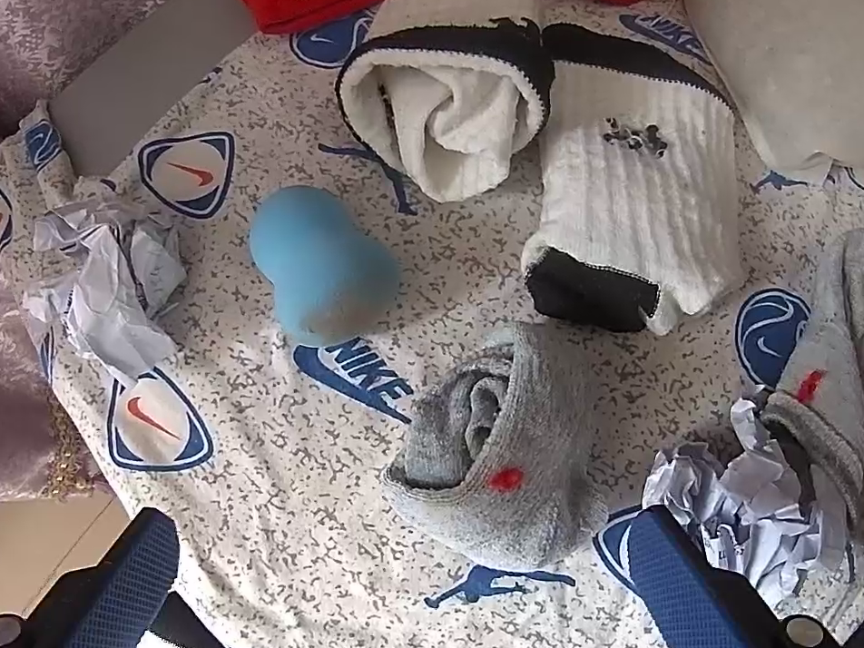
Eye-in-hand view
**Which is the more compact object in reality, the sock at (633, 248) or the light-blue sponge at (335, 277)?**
The light-blue sponge

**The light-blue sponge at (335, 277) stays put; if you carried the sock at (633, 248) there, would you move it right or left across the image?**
Left

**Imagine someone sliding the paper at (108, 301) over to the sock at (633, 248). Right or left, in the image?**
Right

